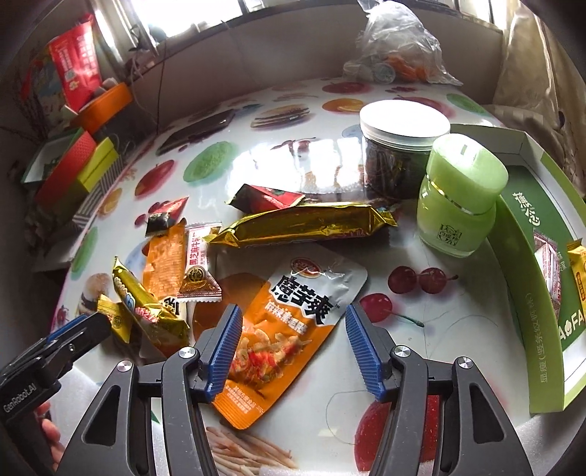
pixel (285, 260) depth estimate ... 15.5 cm.
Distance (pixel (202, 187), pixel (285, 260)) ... 15.2 cm.
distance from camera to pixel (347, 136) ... 22.9 cm.
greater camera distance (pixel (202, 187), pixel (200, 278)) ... Pixel (202, 187).
